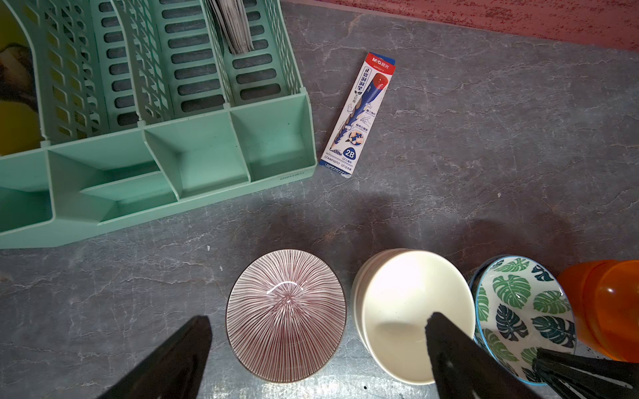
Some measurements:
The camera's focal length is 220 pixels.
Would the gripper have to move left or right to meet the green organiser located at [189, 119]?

left

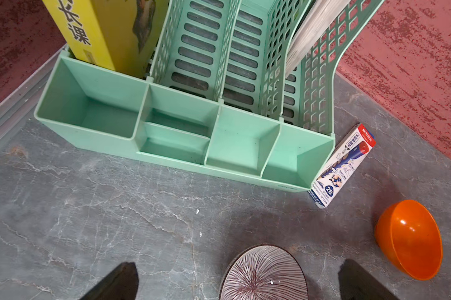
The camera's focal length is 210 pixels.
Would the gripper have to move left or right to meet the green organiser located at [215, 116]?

left

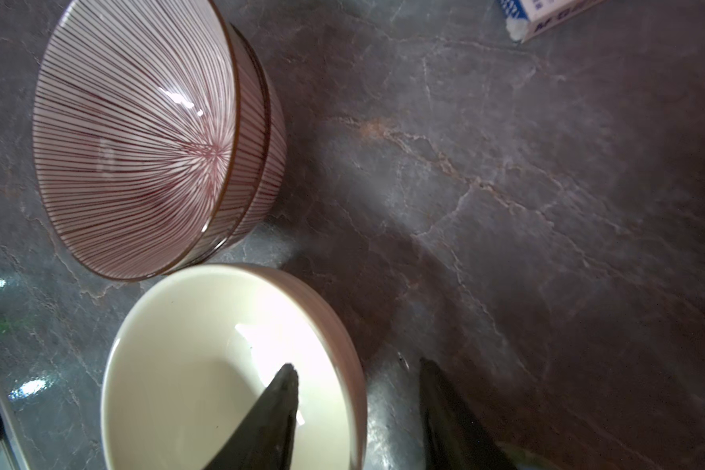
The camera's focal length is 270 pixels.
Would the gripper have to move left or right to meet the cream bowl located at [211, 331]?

left

